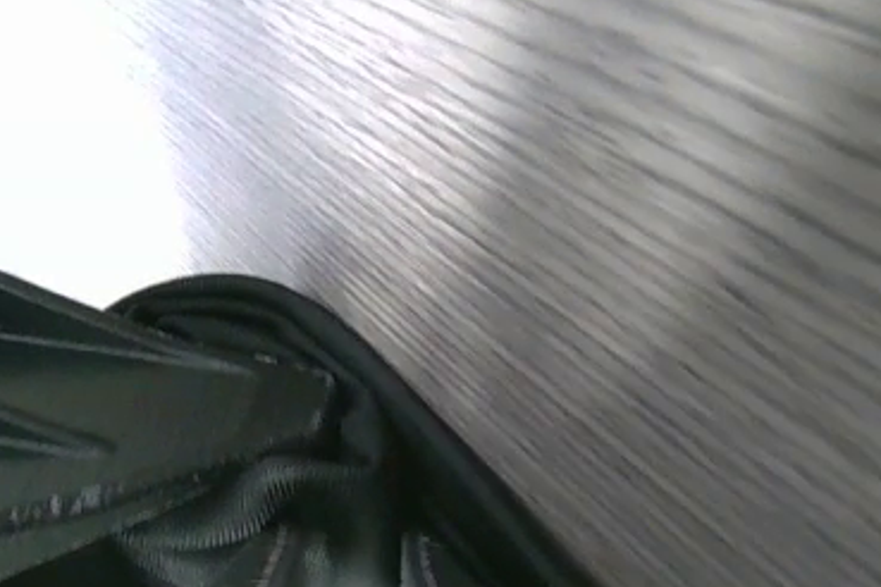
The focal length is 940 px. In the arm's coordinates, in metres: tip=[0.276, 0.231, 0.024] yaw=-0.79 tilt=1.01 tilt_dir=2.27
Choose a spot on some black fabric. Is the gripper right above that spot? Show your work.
Black fabric: pixel (397, 476)
Where the gripper would land: (349, 538)
Offset right in the image ~ 0.001 m
Offset up in the image ~ 0.012 m
Image right, in the arm's axes = (cos(yaw), sin(yaw)) = (cos(-0.79), sin(-0.79)) = (0.704, -0.710)
Image up, in the arm's axes = (-sin(yaw), cos(yaw)) = (0.710, 0.704)
Move = offset right * image right + offset up * image up = 0.001 * (0.704, -0.710) + 0.012 * (0.710, 0.704) = (0.009, 0.008) m
Target = tip + move = (0.276, 0.231) + (0.009, 0.008) = (0.285, 0.239) m
Distance to move = sqrt(0.009**2 + 0.008**2) = 0.012 m
Lined up (within 0.02 m)? 0.012 < 0.02, so yes
